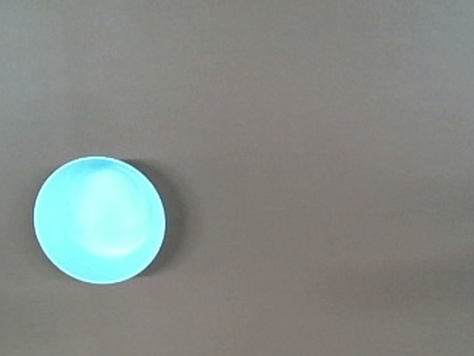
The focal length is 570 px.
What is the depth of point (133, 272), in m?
0.541
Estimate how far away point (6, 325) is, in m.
0.583
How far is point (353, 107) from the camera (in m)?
0.540
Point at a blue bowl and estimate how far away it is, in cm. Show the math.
Position in the image: (99, 220)
Edge pixels: (33, 220), (166, 220)
Span in the image = 166 - 33 = 133 px
Physical span ~ 12.3 cm
Distance = focal length * physical span / span in the image = 570 * 12.3 / 133 = 52.7 cm
